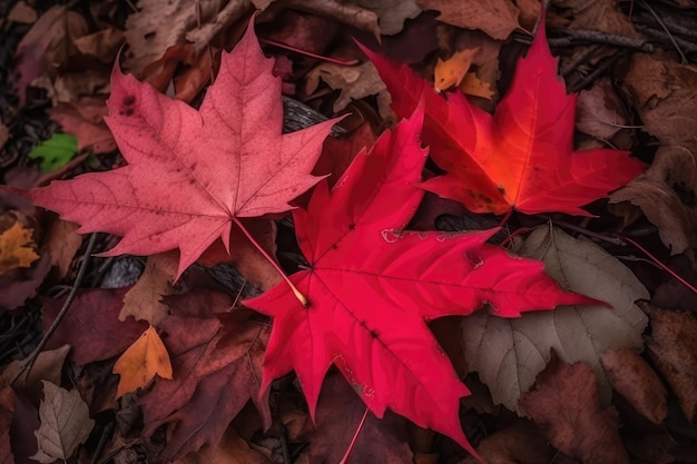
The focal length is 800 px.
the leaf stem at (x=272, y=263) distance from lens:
243 mm
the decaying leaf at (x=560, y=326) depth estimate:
244 mm
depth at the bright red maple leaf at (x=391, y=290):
233 mm
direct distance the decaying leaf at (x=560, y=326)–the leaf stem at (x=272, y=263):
90 mm
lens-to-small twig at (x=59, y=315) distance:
281 mm
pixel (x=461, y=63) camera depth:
280 mm
